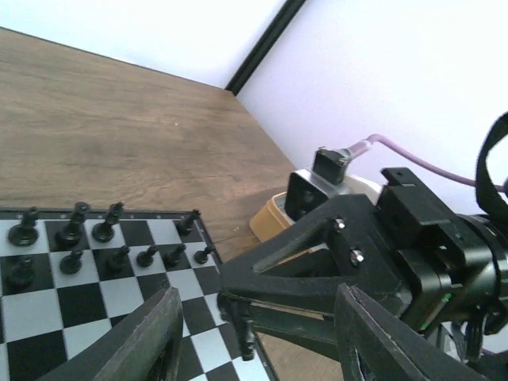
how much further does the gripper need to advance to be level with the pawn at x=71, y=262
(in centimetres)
12.6

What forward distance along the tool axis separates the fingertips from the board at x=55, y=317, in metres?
0.089

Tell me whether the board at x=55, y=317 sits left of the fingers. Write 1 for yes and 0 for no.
1

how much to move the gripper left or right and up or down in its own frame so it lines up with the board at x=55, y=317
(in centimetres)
left by 14.3 and down by 10.0

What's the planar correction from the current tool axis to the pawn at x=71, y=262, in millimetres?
left by 147 and down by 80

